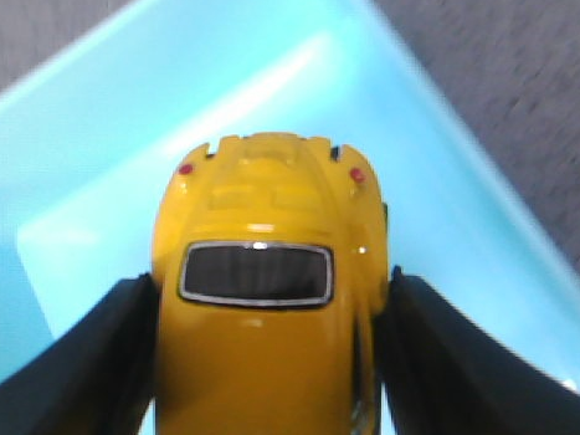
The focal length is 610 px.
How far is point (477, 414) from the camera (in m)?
0.078
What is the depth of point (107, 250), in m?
0.333
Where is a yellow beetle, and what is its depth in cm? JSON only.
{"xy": [271, 262], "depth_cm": 10.5}
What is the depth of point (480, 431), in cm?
7.7
